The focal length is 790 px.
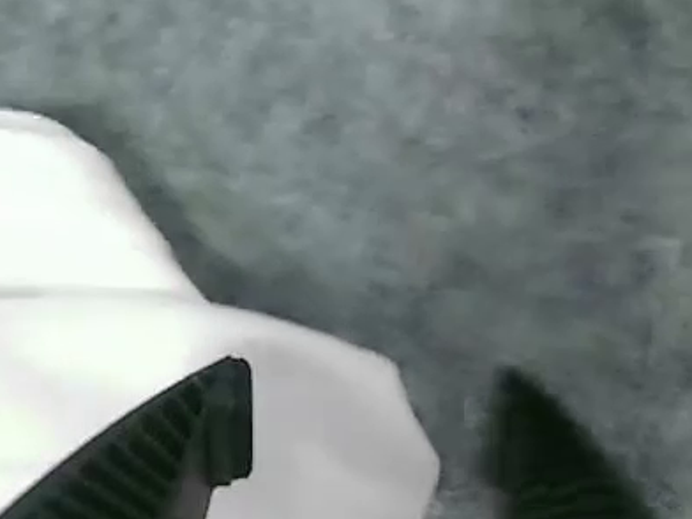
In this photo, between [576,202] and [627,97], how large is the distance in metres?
0.024

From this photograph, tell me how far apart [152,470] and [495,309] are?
0.082 m

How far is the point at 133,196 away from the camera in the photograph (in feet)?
0.466

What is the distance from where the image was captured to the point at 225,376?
0.124 meters

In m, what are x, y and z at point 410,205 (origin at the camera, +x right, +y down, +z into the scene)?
(0.013, -0.011, 0.155)

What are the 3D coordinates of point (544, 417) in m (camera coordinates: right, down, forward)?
(0.028, 0.023, 0.116)

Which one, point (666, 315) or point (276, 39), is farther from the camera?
point (666, 315)

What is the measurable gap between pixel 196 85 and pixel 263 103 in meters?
0.013

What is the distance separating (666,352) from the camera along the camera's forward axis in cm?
17.0

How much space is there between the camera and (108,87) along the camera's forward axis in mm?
140

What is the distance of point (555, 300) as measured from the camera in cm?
16.4

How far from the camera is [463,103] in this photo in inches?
6.19

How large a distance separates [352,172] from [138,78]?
43 mm

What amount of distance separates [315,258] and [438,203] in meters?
0.027

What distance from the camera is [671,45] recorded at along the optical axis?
0.551 feet

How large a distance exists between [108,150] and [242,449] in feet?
0.192

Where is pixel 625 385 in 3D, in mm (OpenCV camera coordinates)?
(58, 26, 168)

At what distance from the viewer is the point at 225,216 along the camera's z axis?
0.480 feet

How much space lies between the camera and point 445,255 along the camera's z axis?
15.8 cm

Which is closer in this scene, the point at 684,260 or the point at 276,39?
the point at 276,39

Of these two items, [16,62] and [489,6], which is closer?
[16,62]
